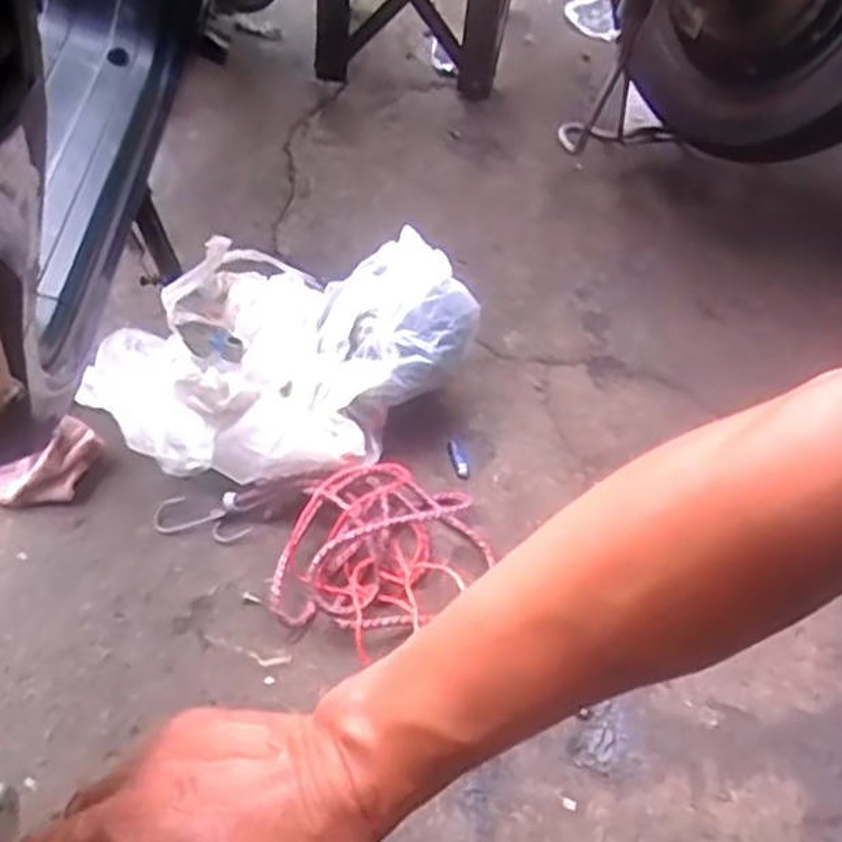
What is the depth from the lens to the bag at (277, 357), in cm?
70.2
